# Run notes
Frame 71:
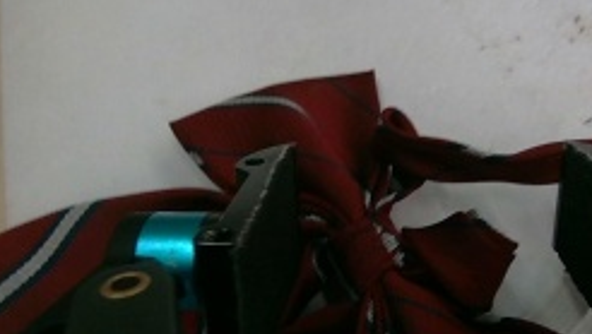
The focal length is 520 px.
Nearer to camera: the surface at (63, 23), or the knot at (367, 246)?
The nearer one is the knot at (367, 246).
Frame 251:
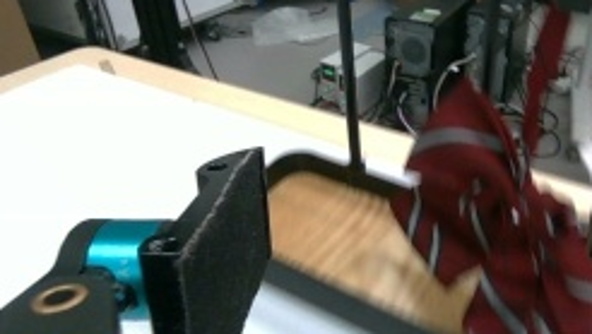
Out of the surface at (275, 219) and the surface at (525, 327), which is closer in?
The surface at (525, 327) is nearer the lens.
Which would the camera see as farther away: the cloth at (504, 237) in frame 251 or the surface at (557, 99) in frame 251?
The surface at (557, 99) in frame 251.
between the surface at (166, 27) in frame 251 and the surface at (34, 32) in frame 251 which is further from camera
The surface at (34, 32) in frame 251 is the farther one.
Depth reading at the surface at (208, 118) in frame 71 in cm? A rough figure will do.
Somewhere near 13 cm.
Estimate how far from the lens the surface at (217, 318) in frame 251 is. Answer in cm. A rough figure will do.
About 8 cm from the camera.
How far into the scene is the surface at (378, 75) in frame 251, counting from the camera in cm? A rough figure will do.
Looks like 168 cm.
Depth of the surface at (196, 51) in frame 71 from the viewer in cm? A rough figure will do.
Its depth is about 17 cm.
